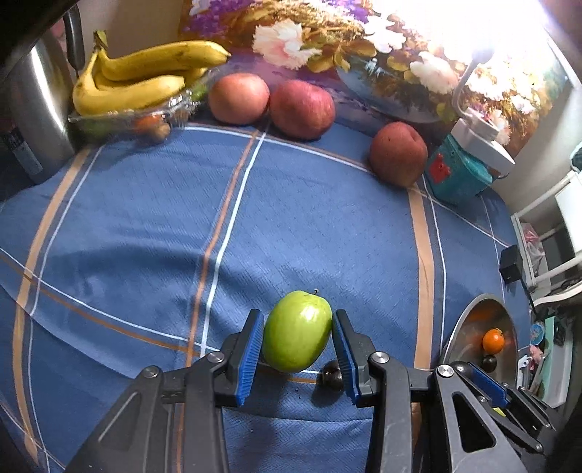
> Width of the green apple please.
Options: 6.0 centimeters | 3.6 centimeters
3.6 centimeters
> Which is further off, the green apple or the blue checked cloth?
Options: the blue checked cloth | the green apple
the blue checked cloth
> If I drew a straight line from the green apple seen at (298, 327) to the blue checked cloth seen at (142, 255), how long would it be?
Options: 13.9 centimeters | 19.7 centimeters
13.9 centimeters
